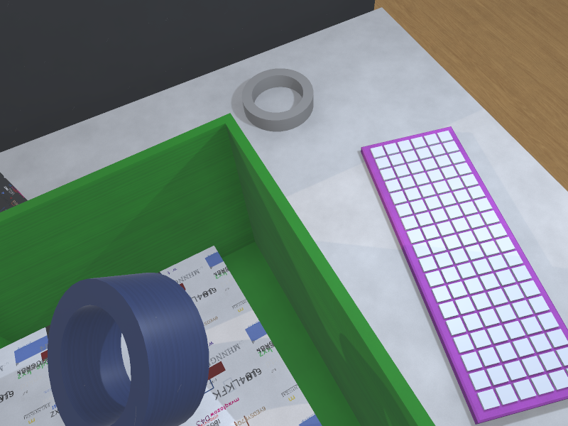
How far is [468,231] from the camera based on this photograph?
1.844ft

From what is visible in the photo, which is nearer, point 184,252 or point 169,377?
point 169,377

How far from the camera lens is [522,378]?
18.59 inches

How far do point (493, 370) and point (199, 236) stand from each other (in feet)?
1.102

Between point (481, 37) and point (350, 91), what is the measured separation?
1.547m

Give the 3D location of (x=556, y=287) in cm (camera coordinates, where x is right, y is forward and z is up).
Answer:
(31.0, 53.4, -8.4)

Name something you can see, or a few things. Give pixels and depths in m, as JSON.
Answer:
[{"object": "keyboard", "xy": [471, 276], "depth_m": 0.531}]

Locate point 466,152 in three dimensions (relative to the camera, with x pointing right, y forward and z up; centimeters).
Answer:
(24.9, 64.0, 8.3)

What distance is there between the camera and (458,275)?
1.741ft

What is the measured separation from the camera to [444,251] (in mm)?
550

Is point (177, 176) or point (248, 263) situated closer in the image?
point (177, 176)

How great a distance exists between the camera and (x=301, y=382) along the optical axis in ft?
1.623

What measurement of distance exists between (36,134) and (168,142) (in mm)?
464

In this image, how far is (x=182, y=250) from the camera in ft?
1.707

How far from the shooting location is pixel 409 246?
0.556 metres

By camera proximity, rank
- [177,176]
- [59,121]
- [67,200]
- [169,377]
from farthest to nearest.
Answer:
[59,121], [177,176], [67,200], [169,377]

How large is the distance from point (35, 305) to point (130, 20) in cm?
42.1

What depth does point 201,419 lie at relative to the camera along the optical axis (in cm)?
33.9
